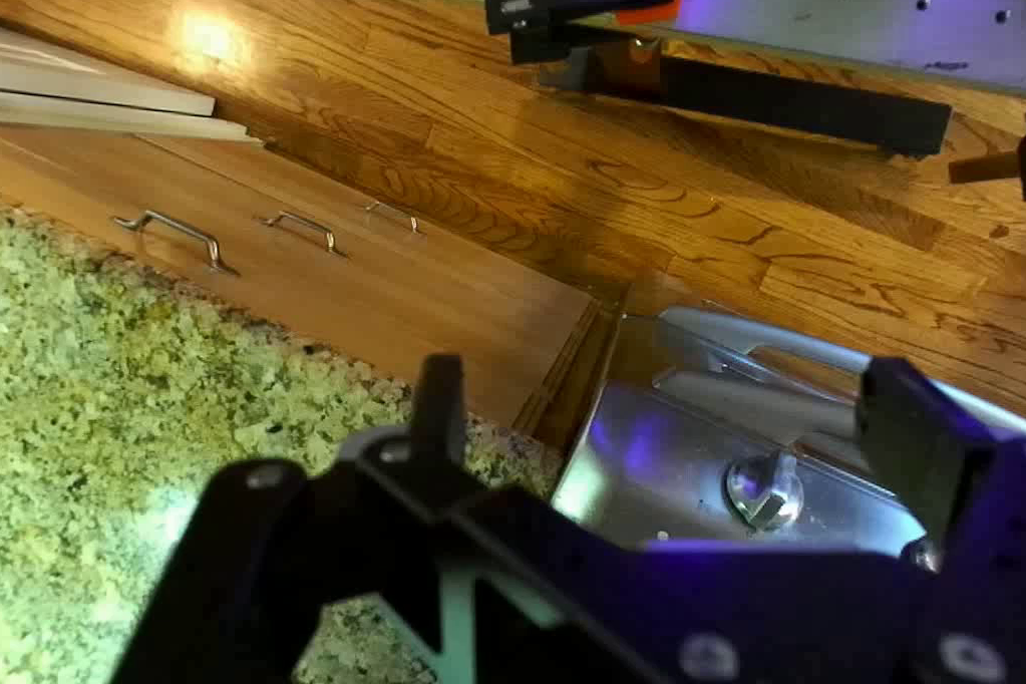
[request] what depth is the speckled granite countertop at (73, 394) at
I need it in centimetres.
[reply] Estimated at 55.6 centimetres.
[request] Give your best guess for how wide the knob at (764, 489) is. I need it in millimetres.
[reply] Something like 49 millimetres.
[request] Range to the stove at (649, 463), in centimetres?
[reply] The stove at (649, 463) sits about 49.7 centimetres away.
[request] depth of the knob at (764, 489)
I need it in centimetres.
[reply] Approximately 47.6 centimetres.
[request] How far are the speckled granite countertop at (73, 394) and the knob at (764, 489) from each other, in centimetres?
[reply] ~50.6 centimetres
